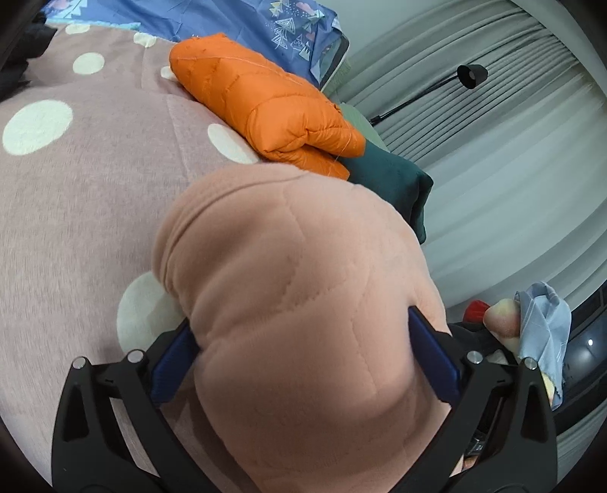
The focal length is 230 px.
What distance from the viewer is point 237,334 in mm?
75

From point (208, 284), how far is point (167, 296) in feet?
0.156

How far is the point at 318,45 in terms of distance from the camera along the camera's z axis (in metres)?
0.783

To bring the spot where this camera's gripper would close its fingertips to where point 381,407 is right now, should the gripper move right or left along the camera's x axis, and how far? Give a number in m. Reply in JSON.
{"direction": "right", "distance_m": 0.028}

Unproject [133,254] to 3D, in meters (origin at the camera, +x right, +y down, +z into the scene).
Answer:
(-0.095, 0.007, 0.105)

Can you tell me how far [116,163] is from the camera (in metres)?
0.114

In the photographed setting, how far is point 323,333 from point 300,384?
0.062ft

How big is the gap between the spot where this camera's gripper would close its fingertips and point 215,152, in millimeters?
159

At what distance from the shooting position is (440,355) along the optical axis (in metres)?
0.069

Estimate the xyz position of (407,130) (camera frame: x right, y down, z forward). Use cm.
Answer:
(54.5, -59.2, 104.2)

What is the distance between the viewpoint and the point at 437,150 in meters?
0.971

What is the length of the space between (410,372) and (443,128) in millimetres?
1262

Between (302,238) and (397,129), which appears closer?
(302,238)

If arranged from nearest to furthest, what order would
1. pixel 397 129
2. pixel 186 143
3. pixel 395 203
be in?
pixel 186 143 < pixel 395 203 < pixel 397 129

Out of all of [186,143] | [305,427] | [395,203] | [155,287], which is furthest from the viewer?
[395,203]

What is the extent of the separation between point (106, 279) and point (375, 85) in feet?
4.898

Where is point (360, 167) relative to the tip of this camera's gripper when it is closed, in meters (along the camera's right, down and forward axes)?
(0.103, -0.172, 0.271)

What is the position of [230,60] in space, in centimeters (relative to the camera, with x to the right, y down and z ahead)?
(-9.5, -23.2, 21.9)

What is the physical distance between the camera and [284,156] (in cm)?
24.7

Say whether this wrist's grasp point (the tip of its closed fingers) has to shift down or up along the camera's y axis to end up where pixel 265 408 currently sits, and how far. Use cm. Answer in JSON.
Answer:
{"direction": "down", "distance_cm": 2.3}

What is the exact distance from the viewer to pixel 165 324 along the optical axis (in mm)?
102

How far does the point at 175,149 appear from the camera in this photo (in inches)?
6.30

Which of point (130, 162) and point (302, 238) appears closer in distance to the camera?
point (302, 238)

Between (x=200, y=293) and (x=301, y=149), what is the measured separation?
0.225 metres

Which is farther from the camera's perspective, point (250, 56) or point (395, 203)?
point (395, 203)

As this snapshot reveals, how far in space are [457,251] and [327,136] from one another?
39.09 inches

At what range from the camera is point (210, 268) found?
8.5cm
